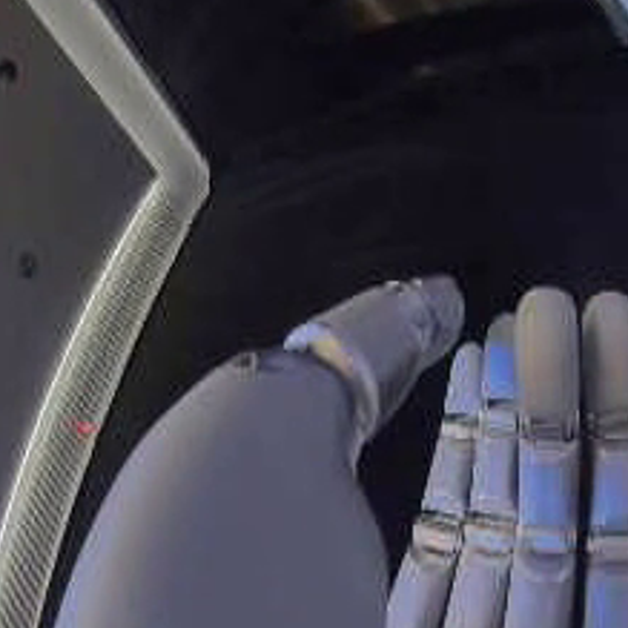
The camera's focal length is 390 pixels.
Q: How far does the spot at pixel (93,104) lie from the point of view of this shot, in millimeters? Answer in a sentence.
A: The spot at pixel (93,104) appears at a camera distance of 1595 mm.
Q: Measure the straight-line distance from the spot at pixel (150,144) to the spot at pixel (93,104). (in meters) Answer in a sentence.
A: The 3D distance between the spot at pixel (150,144) and the spot at pixel (93,104) comes to 0.31 m.
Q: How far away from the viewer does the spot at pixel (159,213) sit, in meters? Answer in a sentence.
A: From where the picture was taken, the spot at pixel (159,213) is about 1.75 m away.
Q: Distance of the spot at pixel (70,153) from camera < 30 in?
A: No
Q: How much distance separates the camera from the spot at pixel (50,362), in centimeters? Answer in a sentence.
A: Looking through the camera, the spot at pixel (50,362) is about 142 cm away.
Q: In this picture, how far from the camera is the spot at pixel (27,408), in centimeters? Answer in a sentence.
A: The spot at pixel (27,408) appears at a camera distance of 133 cm.
